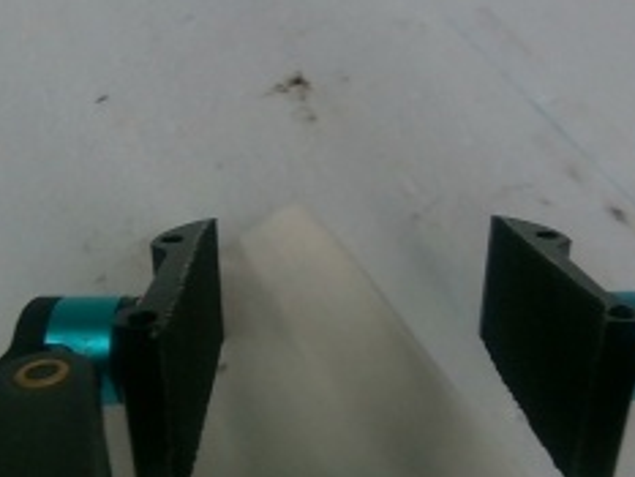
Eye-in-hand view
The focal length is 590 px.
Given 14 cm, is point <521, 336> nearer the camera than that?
yes
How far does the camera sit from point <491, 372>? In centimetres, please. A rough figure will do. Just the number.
12
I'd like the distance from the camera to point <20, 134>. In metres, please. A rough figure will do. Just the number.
0.13
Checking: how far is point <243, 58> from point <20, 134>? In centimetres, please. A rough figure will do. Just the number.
5
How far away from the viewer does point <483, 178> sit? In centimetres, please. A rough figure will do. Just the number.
13
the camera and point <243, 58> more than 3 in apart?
yes
